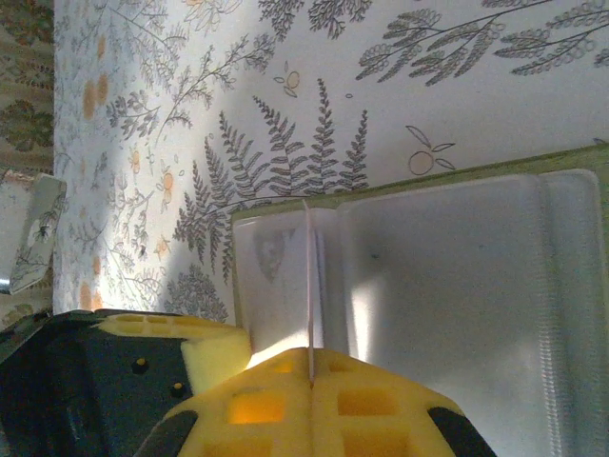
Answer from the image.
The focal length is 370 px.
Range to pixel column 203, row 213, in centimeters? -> 21.6
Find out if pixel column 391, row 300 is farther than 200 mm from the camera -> no
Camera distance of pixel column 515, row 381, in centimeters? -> 9.2
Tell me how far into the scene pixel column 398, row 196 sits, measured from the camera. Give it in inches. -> 4.7
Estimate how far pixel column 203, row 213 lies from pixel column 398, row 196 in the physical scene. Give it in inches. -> 5.2
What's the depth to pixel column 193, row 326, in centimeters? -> 16.8
